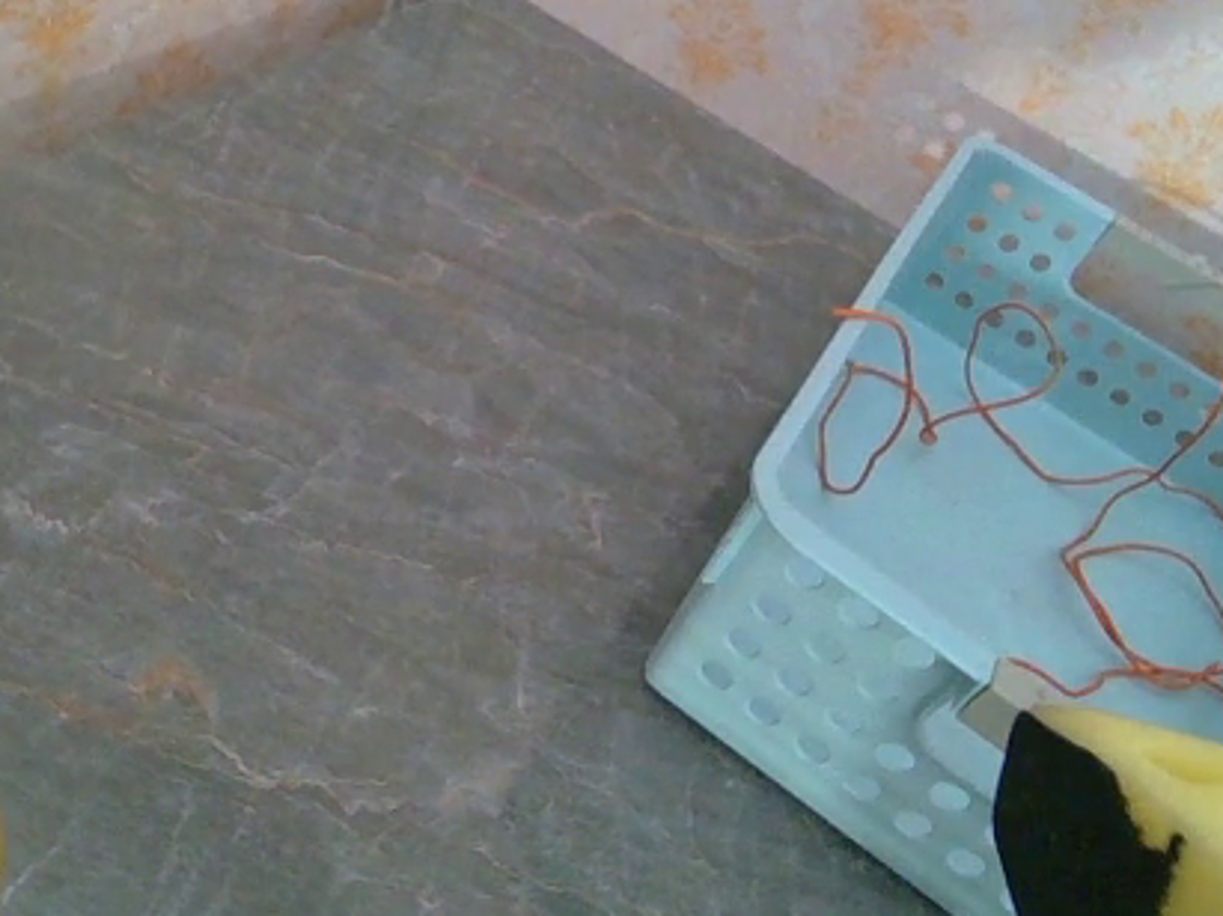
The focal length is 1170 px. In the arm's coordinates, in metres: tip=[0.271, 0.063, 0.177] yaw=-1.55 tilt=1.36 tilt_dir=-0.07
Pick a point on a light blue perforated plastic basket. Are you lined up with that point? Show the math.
Light blue perforated plastic basket: at (822, 670)
Where the gripper would land if it went straight down: below the image
Error right in the image ≈ 0.126 m
Error up in the image ≈ 0.116 m
Image right, in the arm's axes = (cos(yaw), sin(yaw)) = (cos(-1.55), sin(-1.55)) = (0.021, -1.000)
Image up, in the arm's axes = (-sin(yaw), cos(yaw)) = (1.000, 0.021)
Move = error right × image right + error up × image up = 0.126 × (0.021, -1.000) + 0.116 × (1.000, 0.021) = (0.119, -0.124) m
New position = tip + move = (0.271, 0.063) + (0.119, -0.124) = (0.390, -0.061) m
Distance to move = √(0.119² + (-0.124)²) = 0.172 m
Lined up (within 0.02 m)? 0.172 ≥ 0.02, so no
